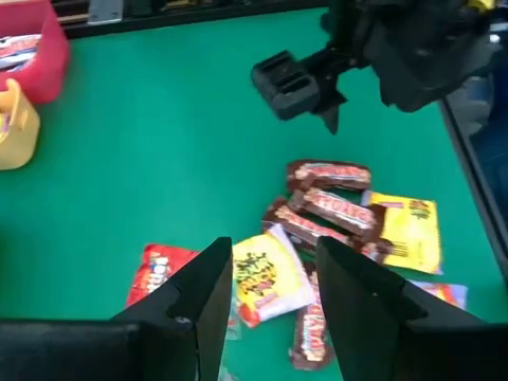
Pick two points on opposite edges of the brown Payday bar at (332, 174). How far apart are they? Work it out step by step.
Physical size ≈ 8.6 cm
Opposite edges: (287, 175), (369, 174)
Size in pixels = √((369 − 287)² + (175 − 174)²) = 82 px
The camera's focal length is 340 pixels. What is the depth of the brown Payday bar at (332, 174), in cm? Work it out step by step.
Depth = focal length × physical size ÷ size in pixels = 340 × 8.6 ÷ 82 = 35.7 cm
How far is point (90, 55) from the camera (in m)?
0.496
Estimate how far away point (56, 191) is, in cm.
41.0
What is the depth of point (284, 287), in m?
0.319
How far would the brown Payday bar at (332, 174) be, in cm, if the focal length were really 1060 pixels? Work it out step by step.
Depth = focal length × physical size ÷ size in pixels = 1060 × 8.6 ÷ 82 = 111.2 cm
